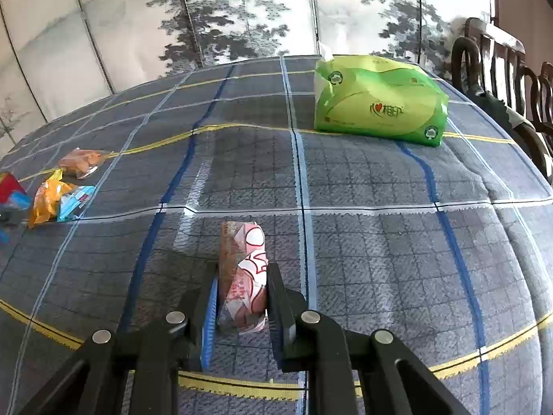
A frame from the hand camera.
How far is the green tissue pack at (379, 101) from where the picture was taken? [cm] 17.7 cm
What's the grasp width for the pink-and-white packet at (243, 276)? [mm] 21 mm
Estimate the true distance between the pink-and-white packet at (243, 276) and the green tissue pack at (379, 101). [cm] 18.8 cm
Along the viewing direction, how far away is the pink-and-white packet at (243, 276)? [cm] 10.2 cm
